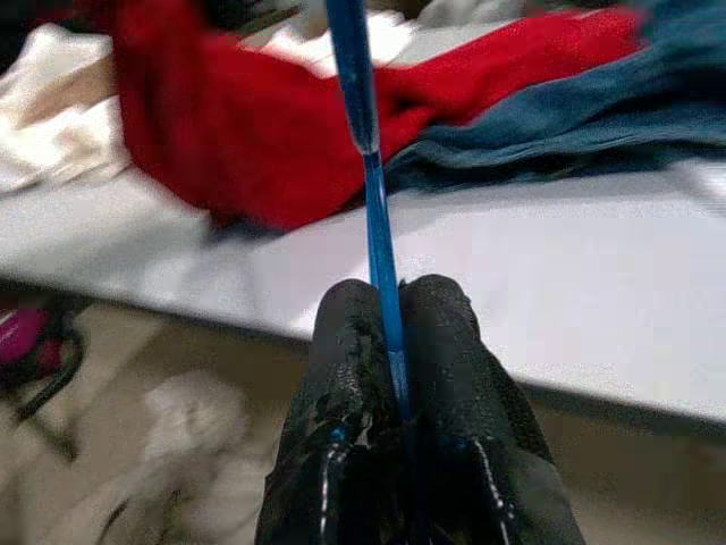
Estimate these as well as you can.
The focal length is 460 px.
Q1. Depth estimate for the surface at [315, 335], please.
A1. Roughly 76 millimeters

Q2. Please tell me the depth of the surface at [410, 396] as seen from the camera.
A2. Roughly 67 millimeters

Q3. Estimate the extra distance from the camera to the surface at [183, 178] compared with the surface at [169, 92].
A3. Roughly 43 millimeters

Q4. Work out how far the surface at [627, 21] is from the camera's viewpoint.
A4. Roughly 360 millimeters

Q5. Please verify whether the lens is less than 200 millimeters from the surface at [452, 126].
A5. No

